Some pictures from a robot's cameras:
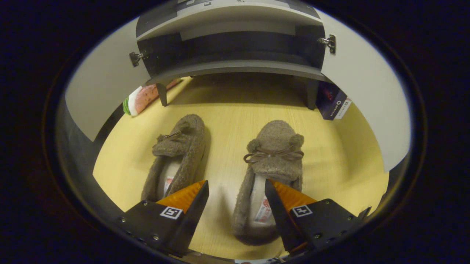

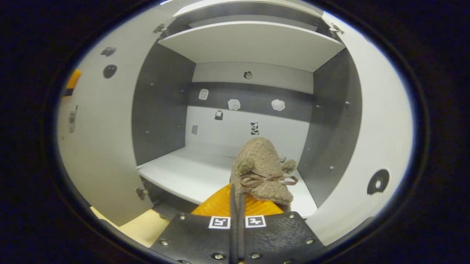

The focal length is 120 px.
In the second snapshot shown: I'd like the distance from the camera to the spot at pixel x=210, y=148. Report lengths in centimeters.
About 48.7 cm.

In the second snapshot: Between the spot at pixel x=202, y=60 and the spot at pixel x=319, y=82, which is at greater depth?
It's the spot at pixel x=202, y=60.

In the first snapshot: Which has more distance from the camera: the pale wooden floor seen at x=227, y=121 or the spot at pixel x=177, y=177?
The pale wooden floor seen at x=227, y=121, by depth.

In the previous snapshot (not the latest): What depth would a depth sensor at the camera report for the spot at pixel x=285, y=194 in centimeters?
10.0 cm.

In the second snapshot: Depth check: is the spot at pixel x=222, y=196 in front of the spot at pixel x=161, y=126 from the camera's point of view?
Yes.

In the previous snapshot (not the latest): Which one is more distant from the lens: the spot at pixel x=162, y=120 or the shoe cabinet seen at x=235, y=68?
That's the spot at pixel x=162, y=120.

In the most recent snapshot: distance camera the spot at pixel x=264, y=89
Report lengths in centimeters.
Estimated at 40.2 cm.

